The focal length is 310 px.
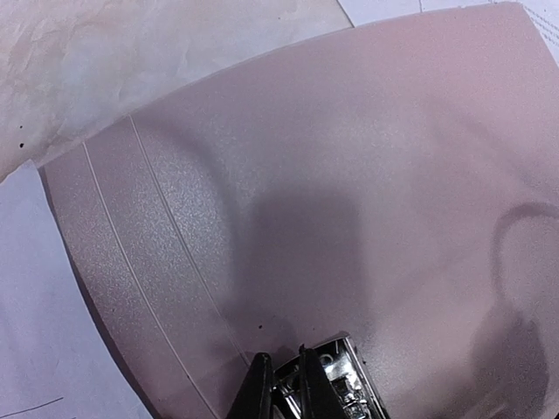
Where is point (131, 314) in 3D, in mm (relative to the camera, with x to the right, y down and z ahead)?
(-51, 36, 93)

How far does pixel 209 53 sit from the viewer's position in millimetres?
104

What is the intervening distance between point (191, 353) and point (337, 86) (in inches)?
4.29

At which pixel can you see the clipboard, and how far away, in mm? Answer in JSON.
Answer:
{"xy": [349, 175], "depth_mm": 106}

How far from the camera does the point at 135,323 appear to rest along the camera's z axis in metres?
0.093

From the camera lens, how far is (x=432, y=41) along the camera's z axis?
11.6 centimetres

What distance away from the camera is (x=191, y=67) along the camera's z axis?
0.337ft

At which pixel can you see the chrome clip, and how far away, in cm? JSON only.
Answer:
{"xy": [349, 384], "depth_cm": 9.8}

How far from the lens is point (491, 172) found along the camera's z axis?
4.48 inches

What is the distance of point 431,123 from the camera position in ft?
0.366

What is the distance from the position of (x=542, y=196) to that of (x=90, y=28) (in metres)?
0.228

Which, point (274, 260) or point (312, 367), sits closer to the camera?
point (312, 367)

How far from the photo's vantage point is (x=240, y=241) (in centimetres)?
10.0

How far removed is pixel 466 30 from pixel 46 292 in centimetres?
22.3

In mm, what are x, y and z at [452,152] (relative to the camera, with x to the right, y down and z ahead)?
(70, -24, 112)

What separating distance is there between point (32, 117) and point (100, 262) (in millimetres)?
68

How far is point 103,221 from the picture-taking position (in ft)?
0.312

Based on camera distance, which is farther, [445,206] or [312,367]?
[445,206]
